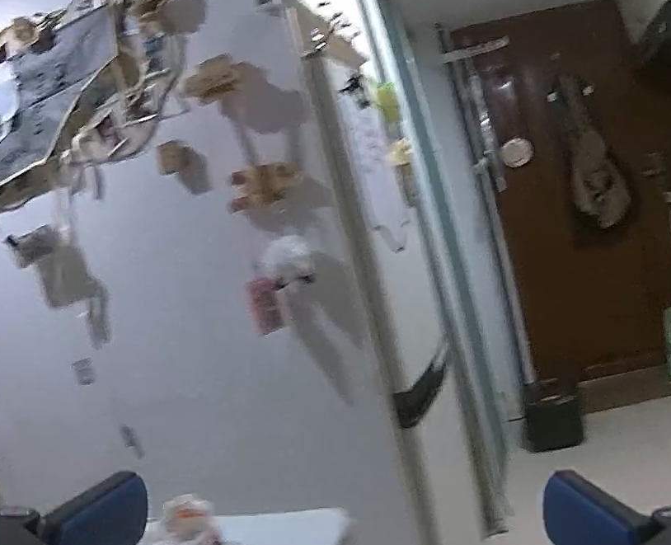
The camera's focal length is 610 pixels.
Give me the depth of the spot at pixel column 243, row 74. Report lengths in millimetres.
1128 millimeters.

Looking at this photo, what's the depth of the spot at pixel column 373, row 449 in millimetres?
1131 millimeters.

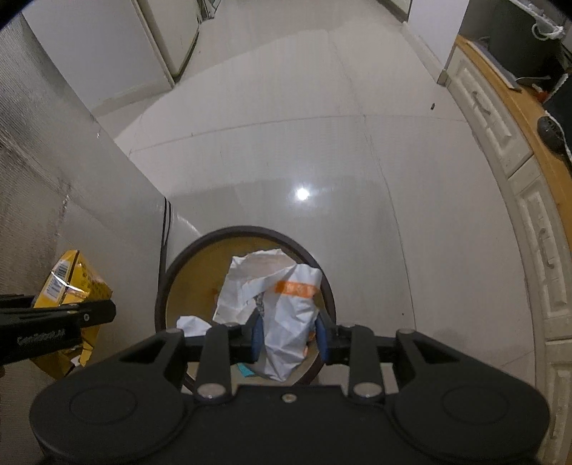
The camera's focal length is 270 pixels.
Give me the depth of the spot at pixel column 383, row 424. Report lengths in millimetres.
44 millimeters.

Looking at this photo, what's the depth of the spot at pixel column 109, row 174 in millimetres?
404 millimeters.

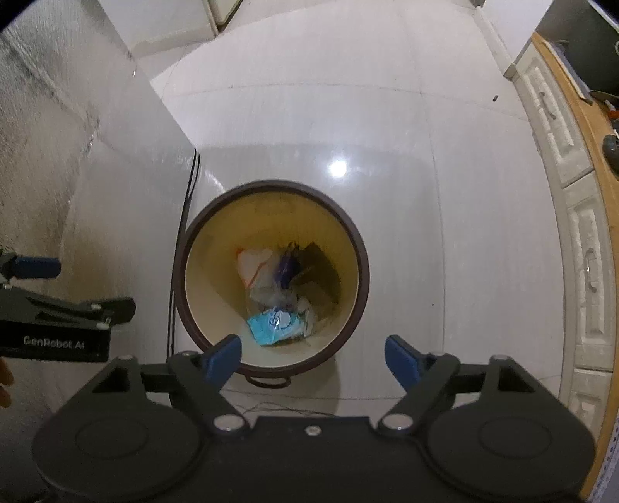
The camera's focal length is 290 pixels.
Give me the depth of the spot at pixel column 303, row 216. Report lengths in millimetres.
449 millimeters.

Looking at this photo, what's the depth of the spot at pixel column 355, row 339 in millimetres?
595 millimeters.

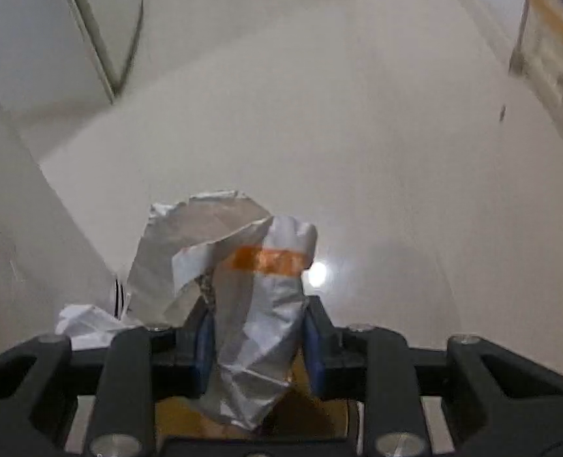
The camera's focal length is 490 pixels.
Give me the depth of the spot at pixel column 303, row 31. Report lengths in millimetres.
1325 millimeters.

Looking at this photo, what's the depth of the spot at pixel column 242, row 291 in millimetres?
123 millimeters.

